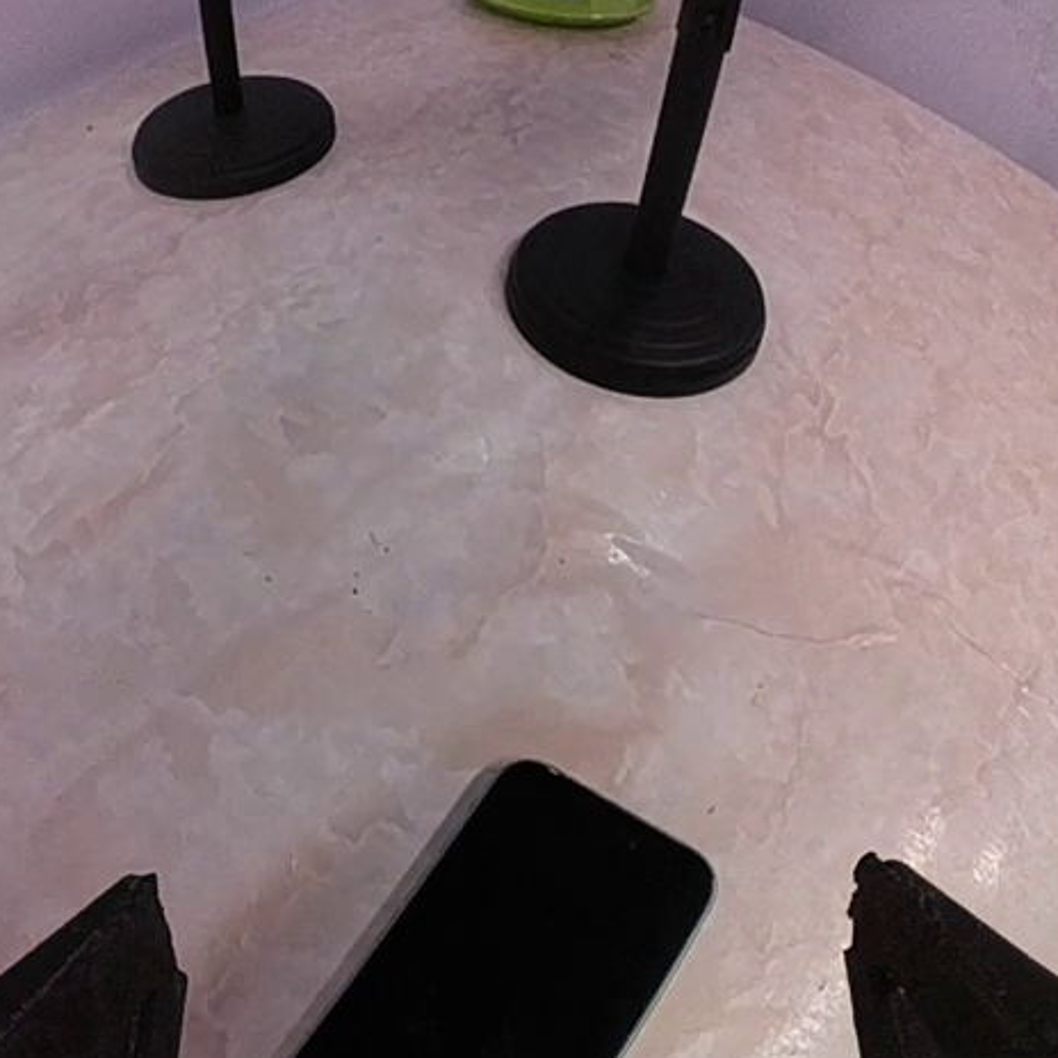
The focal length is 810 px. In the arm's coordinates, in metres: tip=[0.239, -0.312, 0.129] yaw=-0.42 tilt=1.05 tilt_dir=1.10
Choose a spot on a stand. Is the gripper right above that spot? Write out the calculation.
Stand: at (628, 295)
Spot straight below the gripper: (476, 964)
Error right in the picture ≈ 0.061 m
Error up in the picture ≈ 0.241 m
Picture right, in the arm's axes = (cos(yaw), sin(yaw)) = (cos(-0.42), sin(-0.42)) = (0.913, -0.408)
Picture up, in the arm's axes = (-sin(yaw), cos(yaw)) = (0.408, 0.913)
Move = error right × picture right + error up × picture up = 0.061 × (0.913, -0.408) + 0.241 × (0.408, 0.913) = (0.154, 0.195) m
Target = tip + move = (0.239, -0.312) + (0.154, 0.195) = (0.393, -0.117) m
Distance to move = √(0.154² + 0.195²) = 0.248 m
Lined up (within 0.02 m)? 0.248 ≥ 0.02, so no
